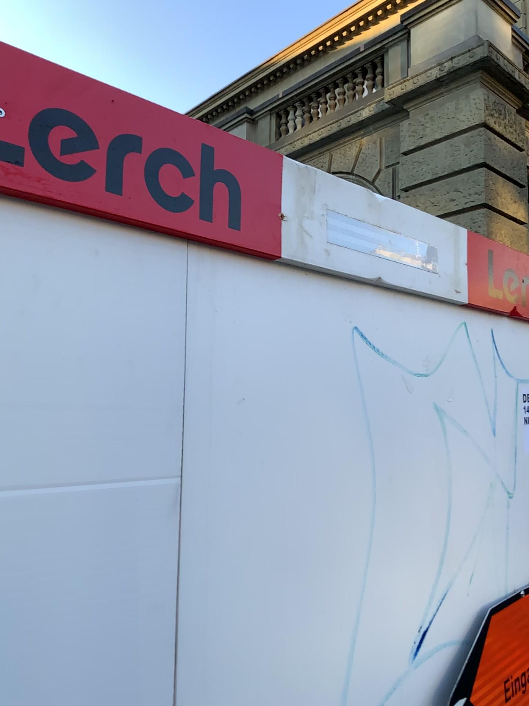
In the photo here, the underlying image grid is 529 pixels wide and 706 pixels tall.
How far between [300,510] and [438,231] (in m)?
0.59

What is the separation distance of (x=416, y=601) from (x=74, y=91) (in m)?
0.92

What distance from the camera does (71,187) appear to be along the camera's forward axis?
0.61 meters

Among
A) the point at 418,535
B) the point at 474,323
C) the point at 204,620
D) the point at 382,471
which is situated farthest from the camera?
the point at 474,323

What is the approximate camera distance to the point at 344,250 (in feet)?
2.98

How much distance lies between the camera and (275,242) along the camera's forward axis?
81cm

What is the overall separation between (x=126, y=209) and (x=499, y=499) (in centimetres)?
94

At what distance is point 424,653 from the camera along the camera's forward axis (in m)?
1.00

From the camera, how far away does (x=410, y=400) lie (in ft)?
3.37

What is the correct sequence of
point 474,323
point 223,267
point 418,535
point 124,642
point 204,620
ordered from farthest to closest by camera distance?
point 474,323 → point 418,535 → point 223,267 → point 204,620 → point 124,642

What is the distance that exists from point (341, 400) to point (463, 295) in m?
0.39

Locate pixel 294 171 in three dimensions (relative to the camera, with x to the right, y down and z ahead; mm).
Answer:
(45, -251, 844)

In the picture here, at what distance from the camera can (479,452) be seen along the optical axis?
1.19 metres

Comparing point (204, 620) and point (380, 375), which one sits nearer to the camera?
point (204, 620)

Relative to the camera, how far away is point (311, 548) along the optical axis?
33.1 inches

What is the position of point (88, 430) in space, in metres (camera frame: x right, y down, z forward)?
(-0.19, 0.09, 0.63)

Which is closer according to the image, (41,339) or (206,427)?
(41,339)

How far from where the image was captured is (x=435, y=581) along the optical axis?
1.03 metres

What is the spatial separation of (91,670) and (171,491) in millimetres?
197

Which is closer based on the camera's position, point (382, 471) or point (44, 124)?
point (44, 124)

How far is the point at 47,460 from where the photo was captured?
23.5 inches

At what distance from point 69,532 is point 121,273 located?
285mm

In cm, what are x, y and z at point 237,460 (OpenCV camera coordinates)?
(-3, 15, 76)
